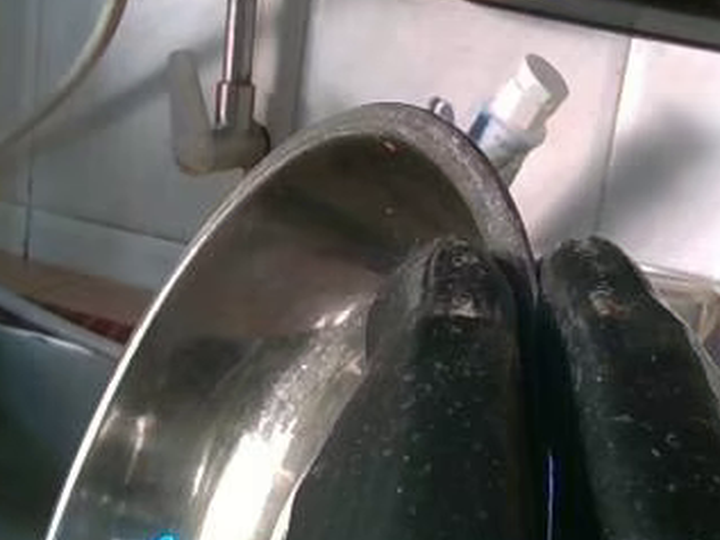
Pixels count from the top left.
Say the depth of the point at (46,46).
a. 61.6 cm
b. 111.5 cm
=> a. 61.6 cm
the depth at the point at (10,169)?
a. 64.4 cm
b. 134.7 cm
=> a. 64.4 cm
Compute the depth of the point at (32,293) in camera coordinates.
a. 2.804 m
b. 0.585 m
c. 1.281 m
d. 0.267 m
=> b. 0.585 m
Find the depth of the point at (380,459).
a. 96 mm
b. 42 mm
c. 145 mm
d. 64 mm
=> d. 64 mm
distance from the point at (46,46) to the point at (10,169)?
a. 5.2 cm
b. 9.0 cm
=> b. 9.0 cm
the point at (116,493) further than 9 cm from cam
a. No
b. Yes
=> b. Yes
